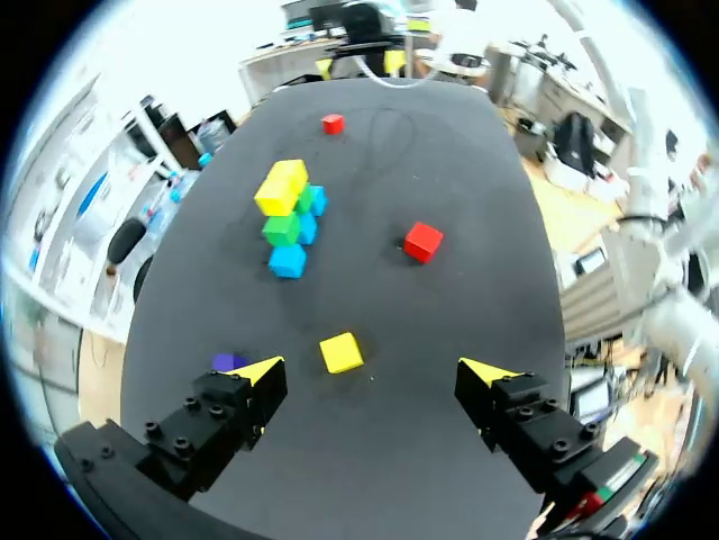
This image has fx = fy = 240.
Q1. An arrow drawn on the photo from the green cube near [281, 230] to the red cube near [422, 241] points which way horizontally, left or right? Answer in JSON.
A1. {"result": "right"}

Q2. Which side of the red cube near [422, 241], left or right from the camera's view, can a gripper come in from sideways with no risk of bumping the green cube near [281, 230]? Answer in JSON.
A2. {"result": "right"}

